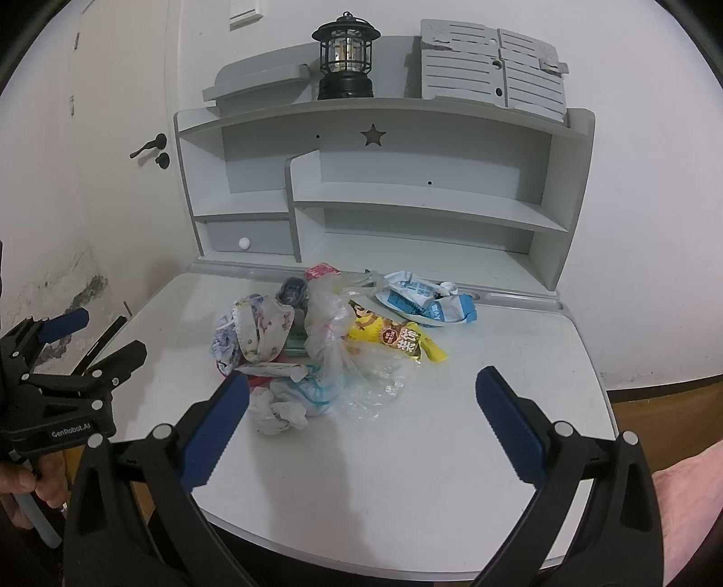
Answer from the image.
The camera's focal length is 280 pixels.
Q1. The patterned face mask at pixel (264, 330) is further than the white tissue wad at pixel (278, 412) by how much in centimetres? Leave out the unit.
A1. 6.4

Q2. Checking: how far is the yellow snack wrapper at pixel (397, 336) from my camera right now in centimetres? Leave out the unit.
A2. 29.8

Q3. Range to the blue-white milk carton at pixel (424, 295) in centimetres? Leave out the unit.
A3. 36.2

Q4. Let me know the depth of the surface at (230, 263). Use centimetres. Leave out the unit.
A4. 52.5

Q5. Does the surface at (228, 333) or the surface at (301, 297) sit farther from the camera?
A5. surface at (301, 297)

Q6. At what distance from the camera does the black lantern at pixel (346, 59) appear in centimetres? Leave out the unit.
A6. 31.3

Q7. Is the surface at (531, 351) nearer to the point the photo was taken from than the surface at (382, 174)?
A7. yes

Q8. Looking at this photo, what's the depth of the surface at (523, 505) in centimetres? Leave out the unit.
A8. 16.8

